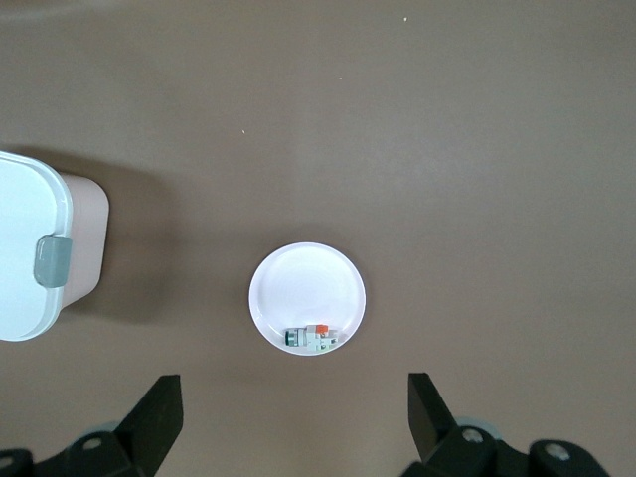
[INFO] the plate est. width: 0.183 m
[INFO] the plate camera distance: 0.616 m
